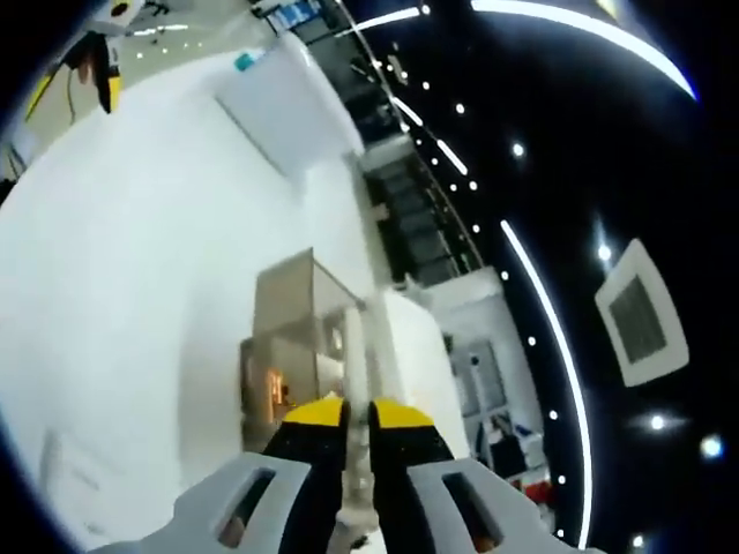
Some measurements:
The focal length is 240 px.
Judge whether pixel (404, 188) lies more than 4 m away from the camera.
A) No
B) Yes
Answer: B
Say the depth of pixel (344, 172).
A) 2.79 m
B) 1.56 m
Answer: B
Tell me the distance from the viewpoint to pixel (224, 247).
A) 0.35 m
B) 0.66 m
C) 1.23 m
Answer: A
Between pixel (166, 296) and pixel (487, 435), what's the distance?
A) 2.85 m
B) 0.97 m
C) 1.66 m
D) 4.88 m
Answer: D
Is the distance from the camera to pixel (487, 435) smaller than the distance from the camera to pixel (166, 296)?
A) Yes
B) No
Answer: B
How far off is pixel (404, 188) from pixel (344, 172)?
A) 11.53 m
B) 7.31 m
C) 4.63 m
Answer: C
What distance separates pixel (497, 427) from the camera?
A) 6.75 m
B) 3.45 m
Answer: B
